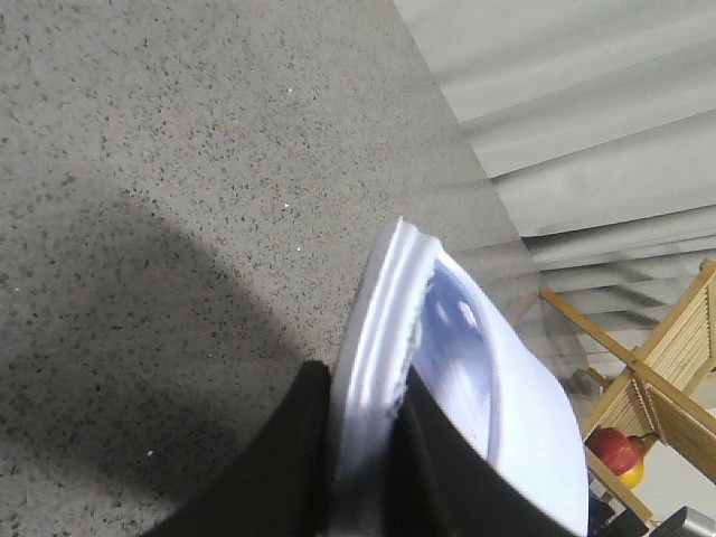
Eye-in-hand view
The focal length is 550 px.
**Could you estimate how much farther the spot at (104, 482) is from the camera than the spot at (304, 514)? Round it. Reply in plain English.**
Depth-wise, the spot at (104, 482) exceeds the spot at (304, 514) by 13 cm.

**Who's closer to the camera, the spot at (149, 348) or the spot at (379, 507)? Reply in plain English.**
Of the spot at (149, 348) and the spot at (379, 507), nearest the camera position is the spot at (379, 507).

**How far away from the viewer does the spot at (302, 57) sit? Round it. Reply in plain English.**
The scene depth at the spot at (302, 57) is 38 cm.

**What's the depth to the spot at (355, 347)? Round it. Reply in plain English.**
In camera coordinates, the spot at (355, 347) has a depth of 10 cm.

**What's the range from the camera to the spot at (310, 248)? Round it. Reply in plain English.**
The distance between the lens and the spot at (310, 248) is 35 cm.

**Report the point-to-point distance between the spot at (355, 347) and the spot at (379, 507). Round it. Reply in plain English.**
Measured point to point, the spot at (355, 347) and the spot at (379, 507) are 3 cm apart.

